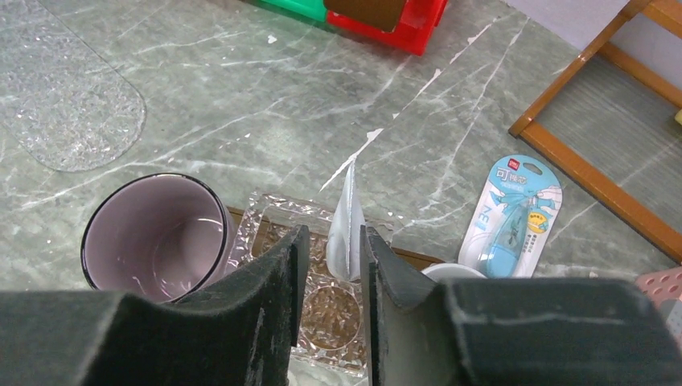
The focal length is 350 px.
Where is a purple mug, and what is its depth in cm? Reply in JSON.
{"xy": [152, 236], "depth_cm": 27.9}
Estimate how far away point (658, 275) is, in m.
0.315
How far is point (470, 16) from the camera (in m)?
0.456
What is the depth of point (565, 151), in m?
0.364
